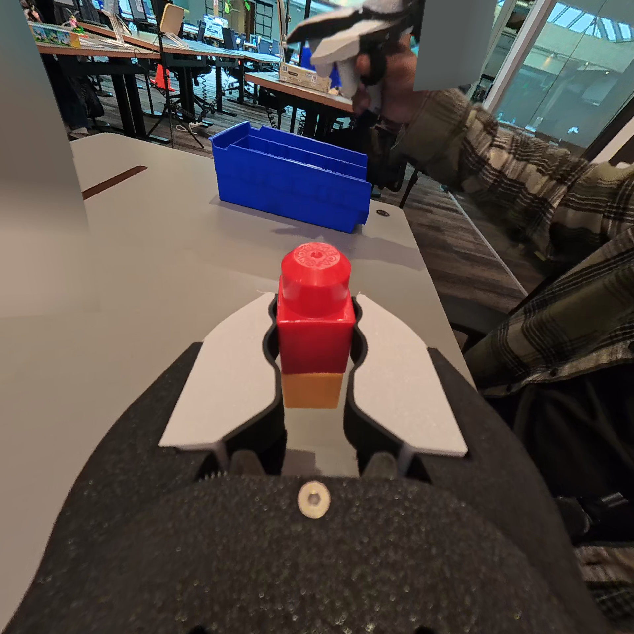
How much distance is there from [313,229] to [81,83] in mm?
3397

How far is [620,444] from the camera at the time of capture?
243 millimetres

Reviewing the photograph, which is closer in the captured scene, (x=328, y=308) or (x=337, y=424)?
(x=328, y=308)

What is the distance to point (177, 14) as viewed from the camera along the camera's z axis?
100.83 inches

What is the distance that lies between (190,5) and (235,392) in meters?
7.726

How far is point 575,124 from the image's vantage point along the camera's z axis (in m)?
2.667

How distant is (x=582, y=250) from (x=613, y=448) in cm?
28.2

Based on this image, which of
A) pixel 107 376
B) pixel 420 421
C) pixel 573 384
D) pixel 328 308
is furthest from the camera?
pixel 573 384

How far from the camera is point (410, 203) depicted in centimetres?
312.5

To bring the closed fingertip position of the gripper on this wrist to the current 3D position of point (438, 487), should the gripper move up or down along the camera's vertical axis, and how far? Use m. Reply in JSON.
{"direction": "down", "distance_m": 0.045}

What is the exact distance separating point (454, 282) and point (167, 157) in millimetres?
1991

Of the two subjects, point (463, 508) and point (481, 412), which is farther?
point (481, 412)

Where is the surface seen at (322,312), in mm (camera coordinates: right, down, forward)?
(2, -2, 102)

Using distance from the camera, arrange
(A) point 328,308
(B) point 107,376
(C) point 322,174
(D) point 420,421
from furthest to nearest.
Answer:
(C) point 322,174 > (B) point 107,376 > (A) point 328,308 > (D) point 420,421

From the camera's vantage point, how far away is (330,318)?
10.3 cm

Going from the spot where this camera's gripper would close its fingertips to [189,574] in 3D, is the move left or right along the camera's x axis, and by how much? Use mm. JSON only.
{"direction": "left", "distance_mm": 19}

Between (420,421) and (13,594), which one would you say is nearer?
(420,421)

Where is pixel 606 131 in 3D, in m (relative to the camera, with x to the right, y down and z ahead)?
(0.579, -0.371, 0.531)

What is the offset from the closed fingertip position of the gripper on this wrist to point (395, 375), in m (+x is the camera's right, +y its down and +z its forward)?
(0.025, 0.028, -0.062)

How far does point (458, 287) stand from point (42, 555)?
2.220 m

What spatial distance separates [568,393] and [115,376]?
0.472 m

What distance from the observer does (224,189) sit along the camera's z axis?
19.42 inches

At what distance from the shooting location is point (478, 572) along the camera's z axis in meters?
0.041

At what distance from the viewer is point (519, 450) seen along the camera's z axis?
2.45 inches

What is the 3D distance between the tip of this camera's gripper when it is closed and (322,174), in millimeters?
383

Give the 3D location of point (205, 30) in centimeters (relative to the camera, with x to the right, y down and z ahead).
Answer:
(-196.3, -506.1, 470.0)

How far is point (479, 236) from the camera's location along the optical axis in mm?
2883
